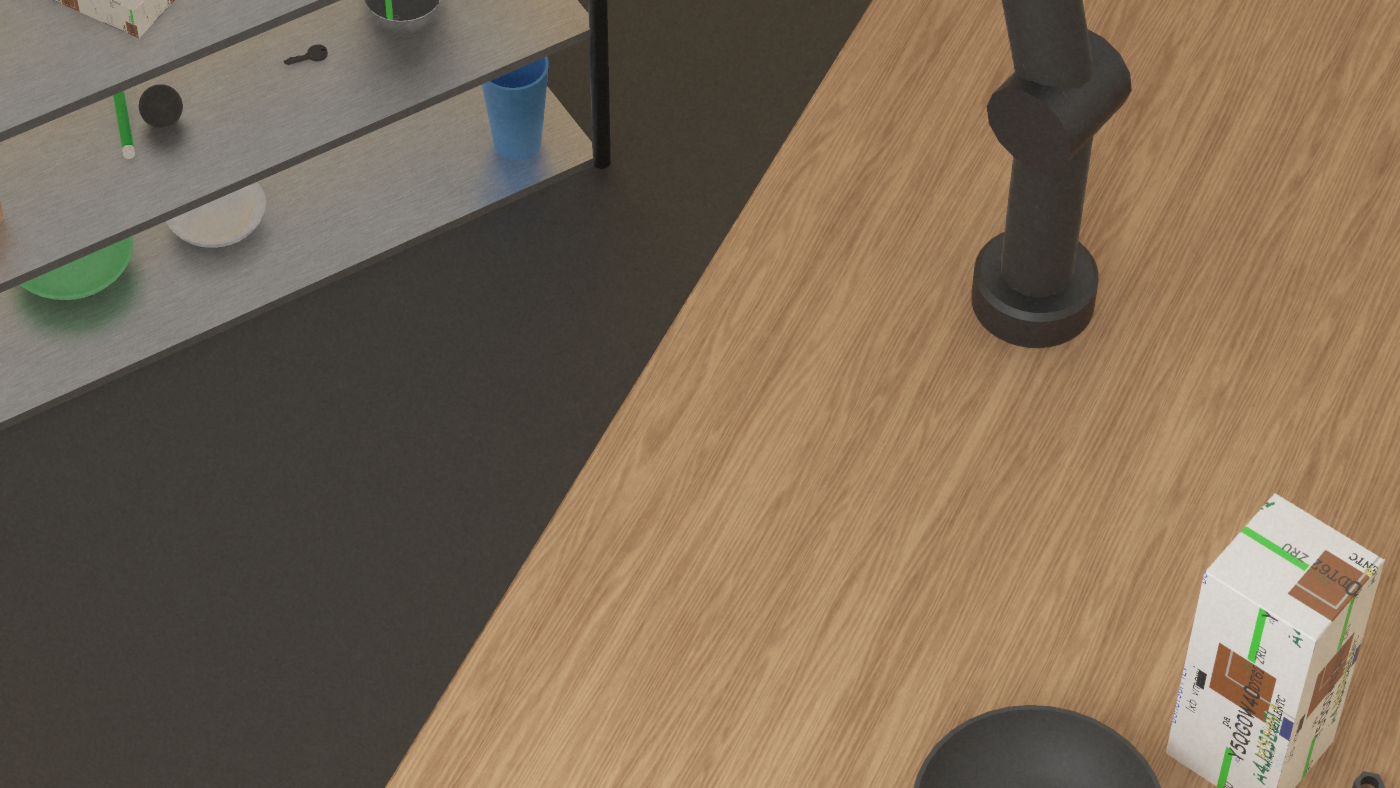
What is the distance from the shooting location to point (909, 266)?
2257 mm

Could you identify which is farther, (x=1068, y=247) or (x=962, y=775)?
(x=1068, y=247)

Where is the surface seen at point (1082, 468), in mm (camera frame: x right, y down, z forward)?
(242, 47, 2155)

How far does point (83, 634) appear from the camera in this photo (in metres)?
2.991

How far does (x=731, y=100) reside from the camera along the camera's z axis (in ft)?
11.118

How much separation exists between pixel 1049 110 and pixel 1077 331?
8.56 inches

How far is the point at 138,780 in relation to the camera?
9.512 feet

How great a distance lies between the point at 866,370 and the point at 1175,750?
341 mm

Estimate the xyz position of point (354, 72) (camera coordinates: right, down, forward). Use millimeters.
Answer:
(-319, -297, 3148)

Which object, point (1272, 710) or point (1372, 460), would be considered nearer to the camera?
point (1272, 710)

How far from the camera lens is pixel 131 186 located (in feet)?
10.039

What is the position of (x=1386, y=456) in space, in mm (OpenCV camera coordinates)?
(435, 40, 2162)

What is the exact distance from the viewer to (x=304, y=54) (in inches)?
124.34

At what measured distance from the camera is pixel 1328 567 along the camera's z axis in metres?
1.879

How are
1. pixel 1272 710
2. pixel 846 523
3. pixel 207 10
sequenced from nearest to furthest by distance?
1. pixel 1272 710
2. pixel 846 523
3. pixel 207 10

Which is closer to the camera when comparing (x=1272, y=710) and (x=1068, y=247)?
(x=1272, y=710)

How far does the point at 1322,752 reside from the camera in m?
2.021

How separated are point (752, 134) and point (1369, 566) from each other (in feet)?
5.103

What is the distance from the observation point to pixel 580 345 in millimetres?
3195

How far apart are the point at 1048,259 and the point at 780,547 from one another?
25.4 centimetres

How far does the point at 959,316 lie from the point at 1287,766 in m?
0.414

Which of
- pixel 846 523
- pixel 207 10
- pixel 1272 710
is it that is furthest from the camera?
pixel 207 10

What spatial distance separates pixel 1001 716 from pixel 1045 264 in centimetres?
32.5
